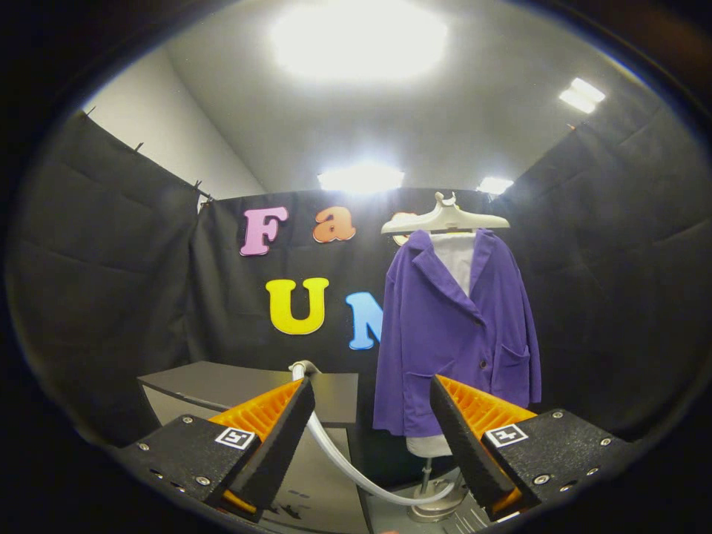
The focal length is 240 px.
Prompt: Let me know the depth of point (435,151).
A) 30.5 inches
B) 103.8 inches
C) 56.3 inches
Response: B

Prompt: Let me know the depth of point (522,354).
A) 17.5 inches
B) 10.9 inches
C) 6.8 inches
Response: A

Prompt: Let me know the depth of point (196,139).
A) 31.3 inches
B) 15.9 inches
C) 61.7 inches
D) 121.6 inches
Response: C

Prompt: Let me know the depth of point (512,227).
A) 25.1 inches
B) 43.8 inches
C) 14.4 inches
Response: B

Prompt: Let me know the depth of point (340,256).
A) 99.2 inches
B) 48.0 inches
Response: B

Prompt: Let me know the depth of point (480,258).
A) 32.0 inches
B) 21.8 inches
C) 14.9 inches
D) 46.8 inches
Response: B

